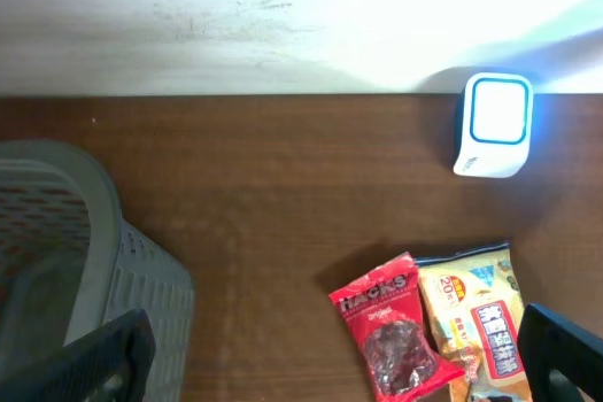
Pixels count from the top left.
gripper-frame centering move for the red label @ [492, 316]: Right: 0.186 meters; down: 0.257 meters.
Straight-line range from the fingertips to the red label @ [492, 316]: 0.416 meters.
